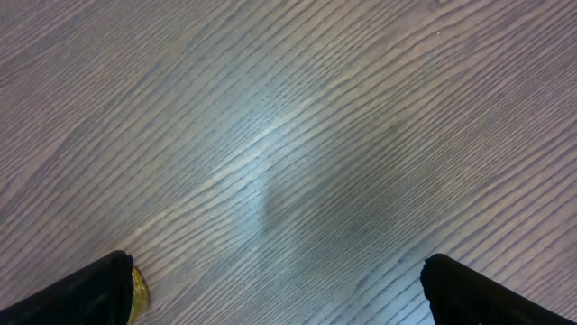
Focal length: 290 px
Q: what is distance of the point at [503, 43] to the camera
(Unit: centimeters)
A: About 26.5cm.
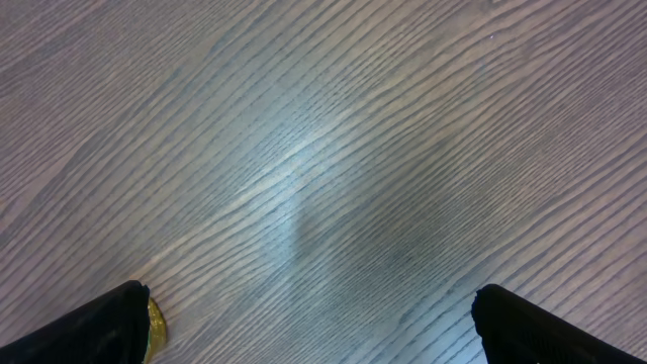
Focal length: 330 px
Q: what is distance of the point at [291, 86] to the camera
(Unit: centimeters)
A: About 27.8cm.
